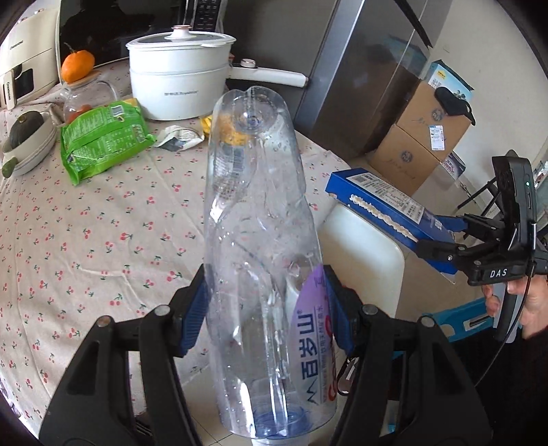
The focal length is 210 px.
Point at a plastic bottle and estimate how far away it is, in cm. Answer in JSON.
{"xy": [269, 323], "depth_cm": 8.7}
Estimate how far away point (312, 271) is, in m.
0.10
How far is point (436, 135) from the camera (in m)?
0.72
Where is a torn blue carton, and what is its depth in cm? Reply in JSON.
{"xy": [394, 212], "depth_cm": 16.9}
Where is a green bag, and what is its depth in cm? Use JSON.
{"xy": [103, 137], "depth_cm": 26.5}
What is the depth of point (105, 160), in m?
0.26
